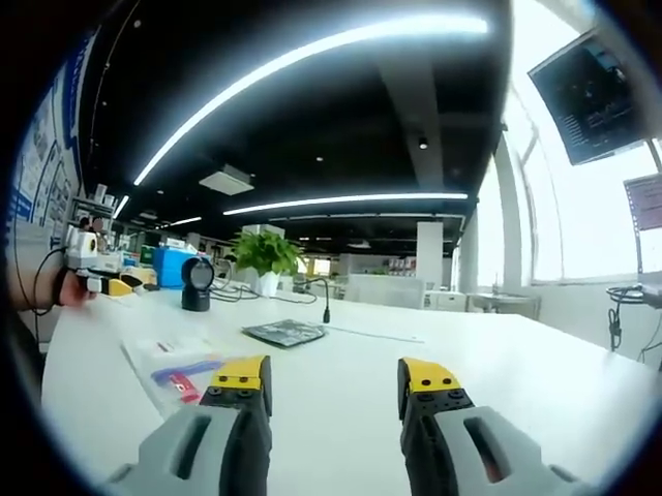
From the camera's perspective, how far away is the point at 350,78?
1.73 meters

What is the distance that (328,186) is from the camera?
4084mm

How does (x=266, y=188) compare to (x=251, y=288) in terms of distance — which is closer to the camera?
(x=251, y=288)

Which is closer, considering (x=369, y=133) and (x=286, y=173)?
(x=369, y=133)

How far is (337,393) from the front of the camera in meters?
0.20

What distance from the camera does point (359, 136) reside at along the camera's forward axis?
2.69m

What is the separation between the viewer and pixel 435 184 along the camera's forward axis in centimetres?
351.0

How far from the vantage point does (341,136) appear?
2.72 metres

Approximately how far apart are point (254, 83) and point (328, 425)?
2398 millimetres

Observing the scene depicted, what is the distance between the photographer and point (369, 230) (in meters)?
5.45

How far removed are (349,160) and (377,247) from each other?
8.379 feet

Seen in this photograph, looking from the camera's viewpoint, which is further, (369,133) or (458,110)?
(369,133)

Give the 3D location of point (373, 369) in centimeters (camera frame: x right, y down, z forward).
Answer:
(4.1, 15.7, 27.1)

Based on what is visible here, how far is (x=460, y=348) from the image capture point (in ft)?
1.16

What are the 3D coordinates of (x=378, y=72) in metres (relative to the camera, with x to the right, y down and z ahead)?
(0.345, -1.853, 1.629)

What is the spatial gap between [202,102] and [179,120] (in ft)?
1.96

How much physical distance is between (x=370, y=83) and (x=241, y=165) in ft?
8.87

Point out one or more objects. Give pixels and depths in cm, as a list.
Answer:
- white counter (497,357): 28.3 cm
- sheet goods (178,369): 16.1 cm
